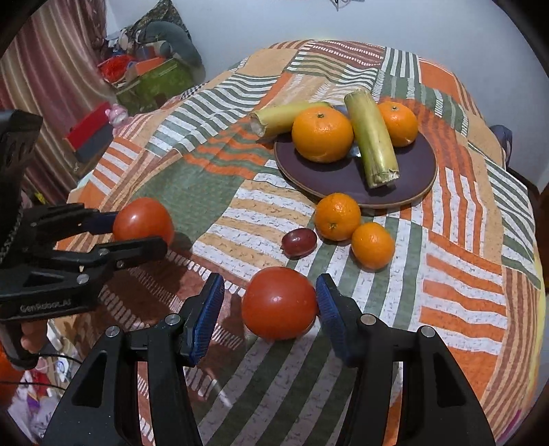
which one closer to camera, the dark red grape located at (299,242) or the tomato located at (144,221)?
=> tomato
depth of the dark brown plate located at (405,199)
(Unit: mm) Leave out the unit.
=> 160
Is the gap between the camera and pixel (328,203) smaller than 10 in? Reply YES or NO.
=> YES
